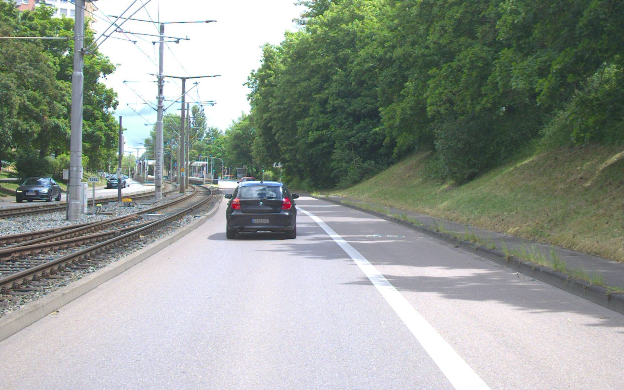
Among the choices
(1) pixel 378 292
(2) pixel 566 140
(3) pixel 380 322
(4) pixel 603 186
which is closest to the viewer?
(3) pixel 380 322

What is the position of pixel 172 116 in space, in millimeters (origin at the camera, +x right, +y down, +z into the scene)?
(-8328, -4472, 67234)

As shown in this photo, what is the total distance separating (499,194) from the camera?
36570 mm

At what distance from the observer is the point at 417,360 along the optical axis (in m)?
9.29

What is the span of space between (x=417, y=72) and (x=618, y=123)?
34.5 metres

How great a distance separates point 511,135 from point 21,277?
35.2m

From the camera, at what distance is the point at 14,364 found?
902 cm

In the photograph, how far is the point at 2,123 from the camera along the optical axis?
199 ft

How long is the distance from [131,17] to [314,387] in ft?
94.4

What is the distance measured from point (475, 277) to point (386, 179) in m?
60.6

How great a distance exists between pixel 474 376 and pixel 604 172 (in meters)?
23.0

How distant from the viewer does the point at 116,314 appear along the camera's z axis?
1221 centimetres

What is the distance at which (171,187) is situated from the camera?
6710 cm

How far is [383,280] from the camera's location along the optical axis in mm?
16484

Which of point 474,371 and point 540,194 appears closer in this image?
point 474,371

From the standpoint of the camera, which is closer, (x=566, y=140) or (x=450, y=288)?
(x=450, y=288)

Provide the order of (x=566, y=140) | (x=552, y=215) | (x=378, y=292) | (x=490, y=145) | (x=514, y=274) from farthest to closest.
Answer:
1. (x=490, y=145)
2. (x=566, y=140)
3. (x=552, y=215)
4. (x=514, y=274)
5. (x=378, y=292)

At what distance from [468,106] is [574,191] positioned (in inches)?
723

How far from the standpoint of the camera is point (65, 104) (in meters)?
73.5

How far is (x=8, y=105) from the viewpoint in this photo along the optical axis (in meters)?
60.0

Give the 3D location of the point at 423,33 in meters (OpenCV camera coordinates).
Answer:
(5.80, -8.01, 56.87)

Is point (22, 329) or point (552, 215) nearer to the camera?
point (22, 329)

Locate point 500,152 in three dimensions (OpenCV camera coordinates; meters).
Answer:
(7.84, -1.56, 45.81)
